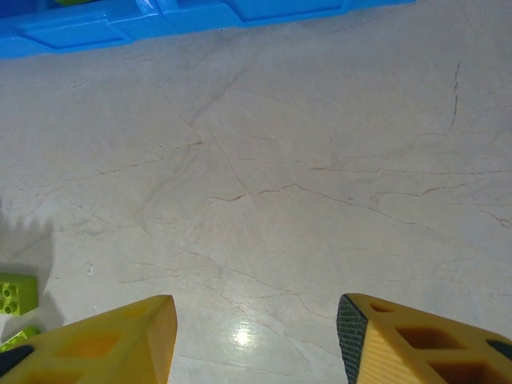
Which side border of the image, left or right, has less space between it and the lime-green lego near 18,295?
left
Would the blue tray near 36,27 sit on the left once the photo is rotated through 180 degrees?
no
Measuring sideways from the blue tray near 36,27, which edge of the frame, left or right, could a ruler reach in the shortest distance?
left
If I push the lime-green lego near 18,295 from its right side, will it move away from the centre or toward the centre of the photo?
away from the centre
